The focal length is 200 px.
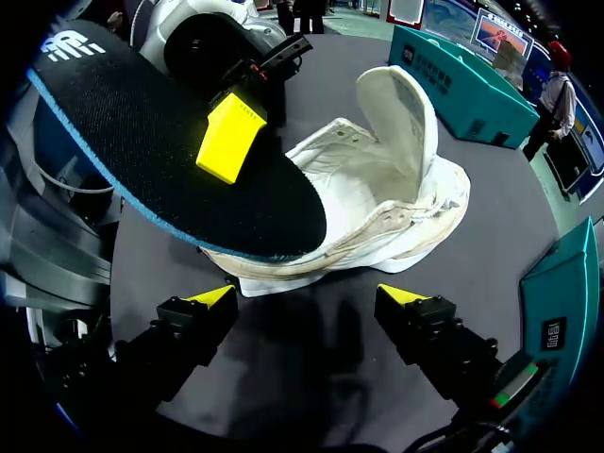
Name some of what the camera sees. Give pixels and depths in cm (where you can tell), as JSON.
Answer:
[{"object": "insole", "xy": [179, 160], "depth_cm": 6.3}, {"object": "shoe", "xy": [396, 189]}]

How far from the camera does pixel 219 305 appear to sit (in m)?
0.083

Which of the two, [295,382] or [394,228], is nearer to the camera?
[394,228]

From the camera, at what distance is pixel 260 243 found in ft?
0.284

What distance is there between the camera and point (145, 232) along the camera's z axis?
21.8cm

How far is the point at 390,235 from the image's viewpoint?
118 mm

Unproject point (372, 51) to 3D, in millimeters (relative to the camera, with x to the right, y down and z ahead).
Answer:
(229, -571, 485)

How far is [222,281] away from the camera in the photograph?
0.192 m

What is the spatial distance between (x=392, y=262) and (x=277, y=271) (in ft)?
0.364

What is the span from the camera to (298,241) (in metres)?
0.111

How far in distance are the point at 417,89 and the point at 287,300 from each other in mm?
194

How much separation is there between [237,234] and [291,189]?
0.053m

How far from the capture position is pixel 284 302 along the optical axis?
18.3 cm

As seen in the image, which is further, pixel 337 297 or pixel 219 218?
pixel 337 297

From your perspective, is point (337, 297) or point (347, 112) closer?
point (337, 297)

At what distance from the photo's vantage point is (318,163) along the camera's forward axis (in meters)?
0.158

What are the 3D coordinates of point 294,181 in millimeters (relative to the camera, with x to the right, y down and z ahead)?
(-7, -23, 127)

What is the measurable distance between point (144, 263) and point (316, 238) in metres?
0.238
